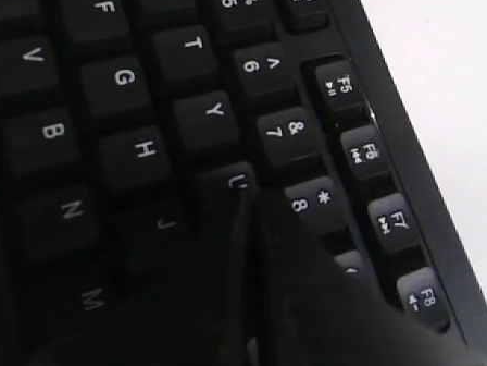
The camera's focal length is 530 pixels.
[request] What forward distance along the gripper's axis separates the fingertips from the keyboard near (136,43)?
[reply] approx. 33 millimetres
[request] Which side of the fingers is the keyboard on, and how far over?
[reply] left 29 millimetres
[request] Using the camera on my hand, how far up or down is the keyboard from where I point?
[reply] up 41 millimetres
